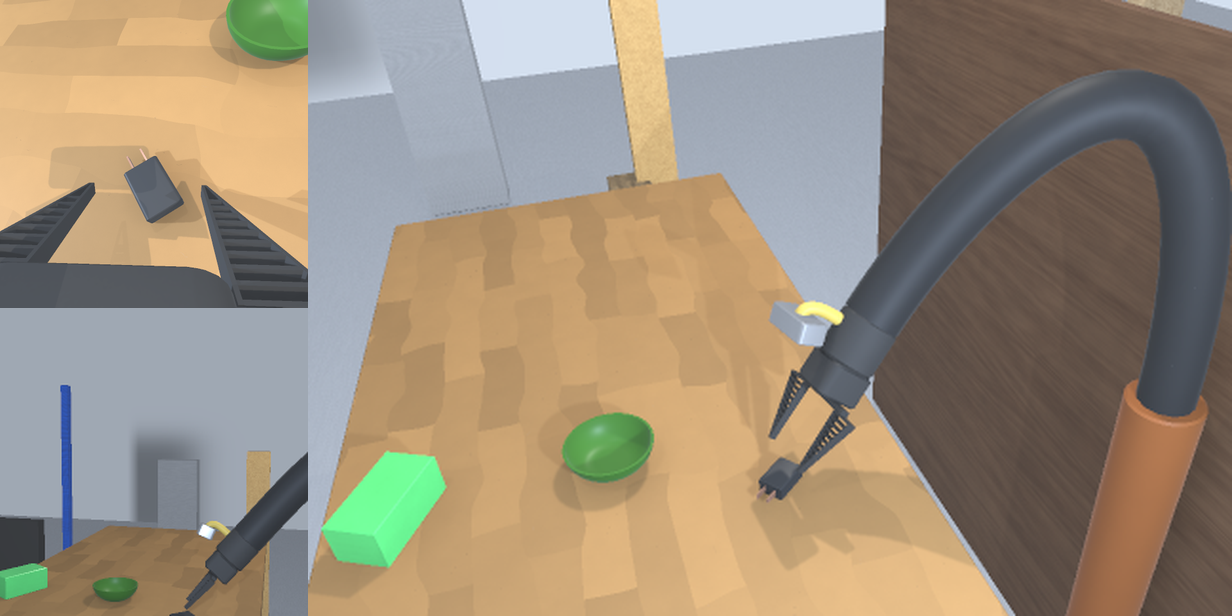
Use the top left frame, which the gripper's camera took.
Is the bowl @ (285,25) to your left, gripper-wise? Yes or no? No.
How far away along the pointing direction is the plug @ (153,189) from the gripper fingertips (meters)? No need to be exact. 0.02 meters.
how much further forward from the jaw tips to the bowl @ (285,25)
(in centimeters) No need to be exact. 13 centimeters.
